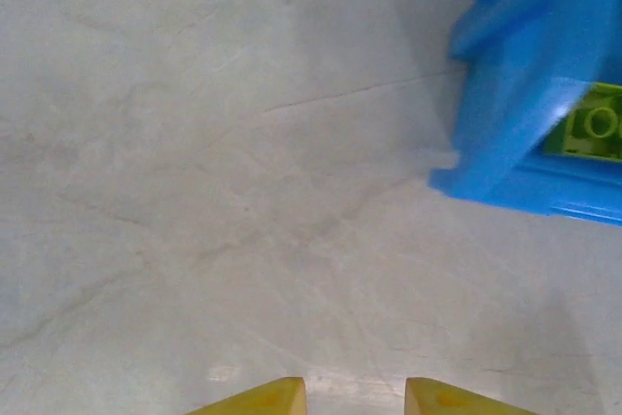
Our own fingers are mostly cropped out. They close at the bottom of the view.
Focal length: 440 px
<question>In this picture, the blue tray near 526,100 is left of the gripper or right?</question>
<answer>Right</answer>
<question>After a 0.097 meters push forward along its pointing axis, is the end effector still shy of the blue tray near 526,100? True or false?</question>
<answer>False</answer>
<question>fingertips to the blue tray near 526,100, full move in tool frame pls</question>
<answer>Right 0.043 meters; up 0.055 meters; forward 0.046 meters</answer>
